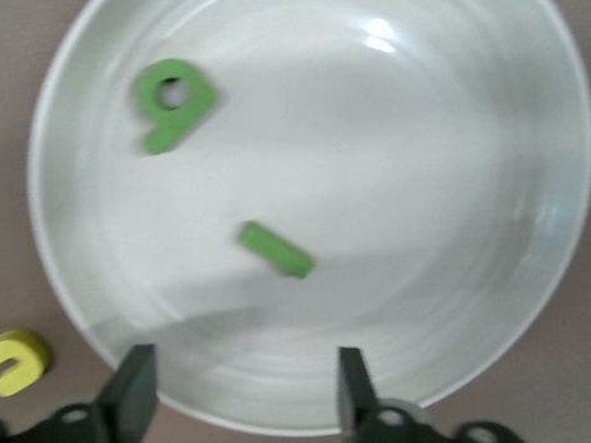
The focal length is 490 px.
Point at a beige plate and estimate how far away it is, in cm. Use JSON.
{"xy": [417, 179], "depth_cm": 19.5}
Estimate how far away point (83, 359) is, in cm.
20.9
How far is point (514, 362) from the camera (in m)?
0.227
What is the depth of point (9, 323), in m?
0.201
